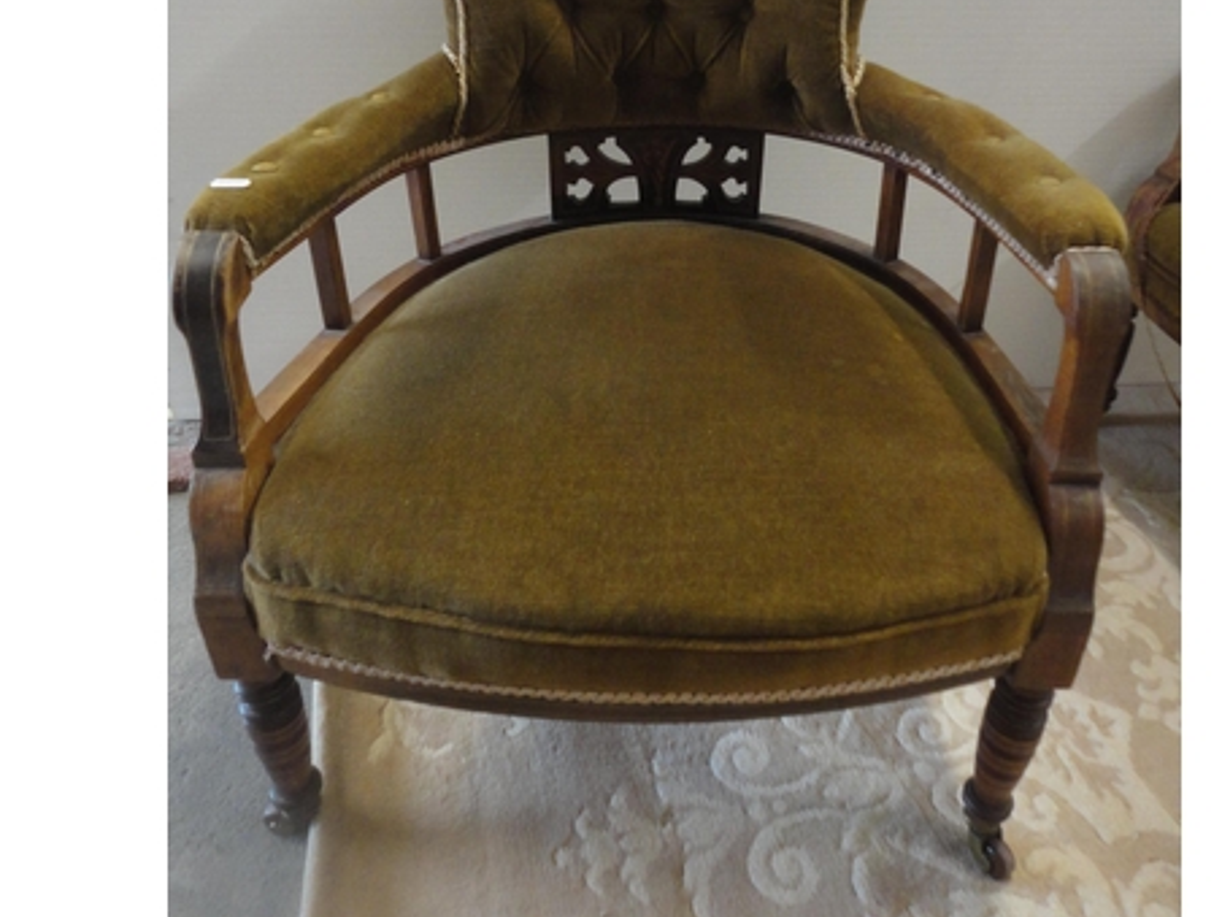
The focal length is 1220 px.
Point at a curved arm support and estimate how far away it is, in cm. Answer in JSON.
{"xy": [1077, 461], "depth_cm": 78.5}
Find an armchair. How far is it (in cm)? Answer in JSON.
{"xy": [652, 361], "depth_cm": 88.6}
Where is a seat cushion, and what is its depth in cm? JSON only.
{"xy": [652, 482], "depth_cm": 78.2}
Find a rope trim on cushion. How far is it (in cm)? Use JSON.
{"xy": [647, 699], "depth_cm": 78.1}
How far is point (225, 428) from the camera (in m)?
0.783
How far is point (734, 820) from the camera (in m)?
1.033
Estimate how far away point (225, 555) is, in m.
0.787
